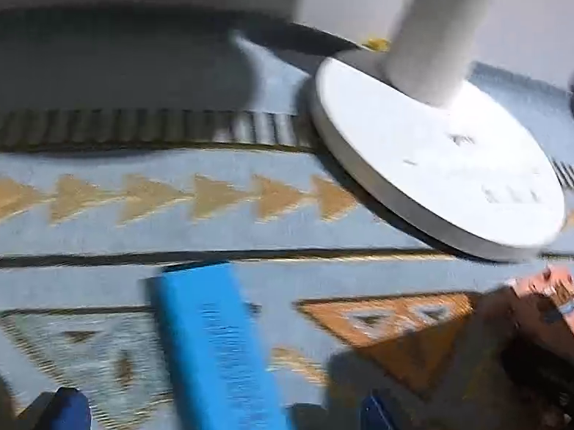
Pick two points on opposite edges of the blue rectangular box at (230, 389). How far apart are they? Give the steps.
Actual size ≈ 3.0 cm
Edge pixels: (176, 407), (274, 376)
Size in pixels = √((274 − 176)² + (407 − 376)²) = 103 px
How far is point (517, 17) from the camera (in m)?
0.241
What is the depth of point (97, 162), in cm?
17.7
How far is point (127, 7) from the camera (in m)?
0.235
